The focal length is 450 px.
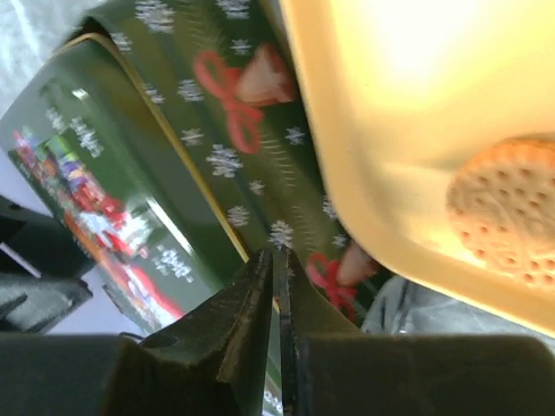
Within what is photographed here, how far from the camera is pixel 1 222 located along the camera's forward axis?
0.992 feet

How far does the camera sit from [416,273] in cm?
16.4

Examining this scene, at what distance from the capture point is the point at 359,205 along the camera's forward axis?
0.578 ft

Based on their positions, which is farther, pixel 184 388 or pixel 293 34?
pixel 293 34

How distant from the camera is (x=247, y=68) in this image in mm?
156

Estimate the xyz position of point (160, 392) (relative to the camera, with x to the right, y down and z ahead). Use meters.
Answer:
(-0.012, 0.019, 0.047)

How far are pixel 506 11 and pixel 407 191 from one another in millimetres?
69

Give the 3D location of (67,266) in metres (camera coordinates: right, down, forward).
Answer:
(-0.145, 0.040, 0.313)

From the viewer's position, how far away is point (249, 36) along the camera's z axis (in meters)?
0.155

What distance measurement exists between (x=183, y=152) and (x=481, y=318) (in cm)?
13.2

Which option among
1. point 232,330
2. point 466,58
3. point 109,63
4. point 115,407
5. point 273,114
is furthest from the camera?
point 273,114

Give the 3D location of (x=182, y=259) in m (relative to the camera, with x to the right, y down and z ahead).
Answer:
(-0.033, 0.018, 0.156)

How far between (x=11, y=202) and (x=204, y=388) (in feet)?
1.003

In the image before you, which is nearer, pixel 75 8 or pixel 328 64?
pixel 328 64

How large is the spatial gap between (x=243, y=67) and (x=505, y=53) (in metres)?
0.084

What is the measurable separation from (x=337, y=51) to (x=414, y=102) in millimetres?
30

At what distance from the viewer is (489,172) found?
11.7 centimetres

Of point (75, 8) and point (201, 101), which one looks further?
point (75, 8)

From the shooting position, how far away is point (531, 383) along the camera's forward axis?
0.031 meters

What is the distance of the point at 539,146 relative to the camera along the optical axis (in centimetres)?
11.1

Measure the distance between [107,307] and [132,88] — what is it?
844mm

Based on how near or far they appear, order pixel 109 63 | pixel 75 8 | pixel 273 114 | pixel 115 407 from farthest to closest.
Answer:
1. pixel 75 8
2. pixel 273 114
3. pixel 109 63
4. pixel 115 407

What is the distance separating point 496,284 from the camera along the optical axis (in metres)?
0.149
